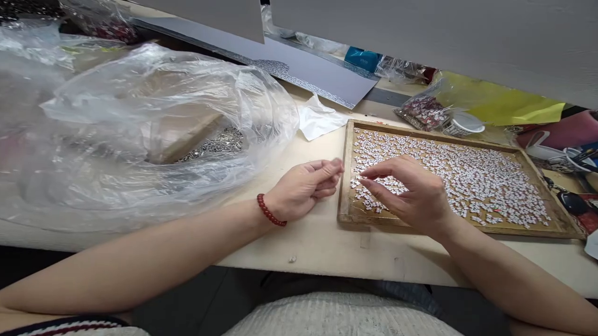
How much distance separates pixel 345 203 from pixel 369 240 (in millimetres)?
84

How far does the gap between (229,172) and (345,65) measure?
549 mm

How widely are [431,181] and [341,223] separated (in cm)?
15.7

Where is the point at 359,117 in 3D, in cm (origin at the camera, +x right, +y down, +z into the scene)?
(14.9, -16.7, 34.3)

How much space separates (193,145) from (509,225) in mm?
604

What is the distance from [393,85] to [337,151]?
39.7 cm

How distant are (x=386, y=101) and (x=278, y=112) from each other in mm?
362

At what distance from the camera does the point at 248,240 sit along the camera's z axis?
0.194 meters

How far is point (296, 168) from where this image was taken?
0.694 ft

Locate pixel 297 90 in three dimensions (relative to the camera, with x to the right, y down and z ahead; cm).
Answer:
(-0.2, -25.1, 37.3)

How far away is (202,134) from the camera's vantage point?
0.286 metres

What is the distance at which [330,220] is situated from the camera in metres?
0.228

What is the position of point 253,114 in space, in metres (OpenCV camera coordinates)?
(-0.052, -0.086, 0.197)

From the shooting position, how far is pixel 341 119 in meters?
0.330

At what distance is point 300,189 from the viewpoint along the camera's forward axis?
177 mm

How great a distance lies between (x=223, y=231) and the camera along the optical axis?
0.172 metres

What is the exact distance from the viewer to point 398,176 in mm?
134

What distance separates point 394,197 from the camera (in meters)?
0.142
